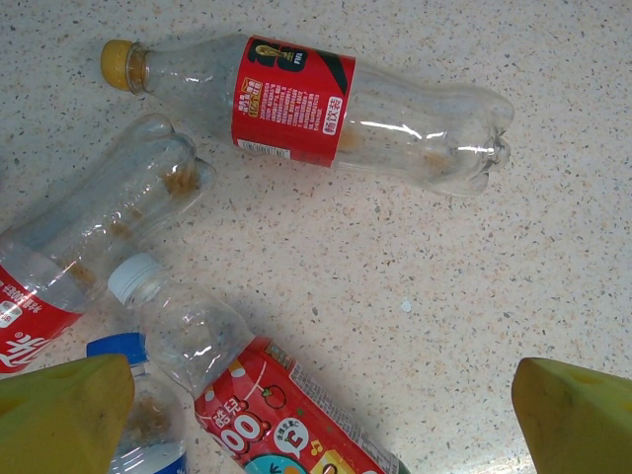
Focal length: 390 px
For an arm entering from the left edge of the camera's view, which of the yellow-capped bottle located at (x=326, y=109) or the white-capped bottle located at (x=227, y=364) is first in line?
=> the white-capped bottle
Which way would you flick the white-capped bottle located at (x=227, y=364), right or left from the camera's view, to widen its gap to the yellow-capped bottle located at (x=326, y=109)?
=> left
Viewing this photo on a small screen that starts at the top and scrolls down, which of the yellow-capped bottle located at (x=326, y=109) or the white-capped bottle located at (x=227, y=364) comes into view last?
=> the white-capped bottle
